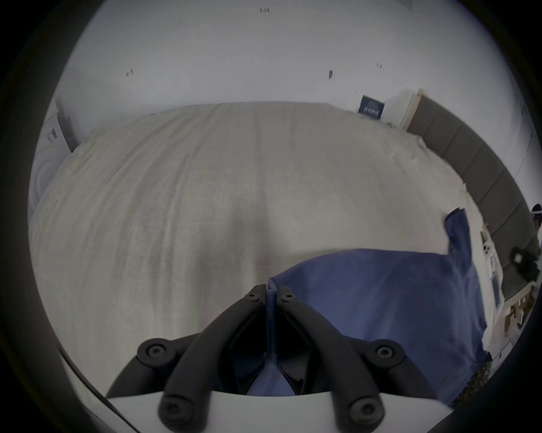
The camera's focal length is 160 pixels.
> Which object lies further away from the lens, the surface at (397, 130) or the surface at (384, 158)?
The surface at (397, 130)
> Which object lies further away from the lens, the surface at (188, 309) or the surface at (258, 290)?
The surface at (188, 309)
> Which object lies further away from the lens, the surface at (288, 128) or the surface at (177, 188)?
The surface at (288, 128)
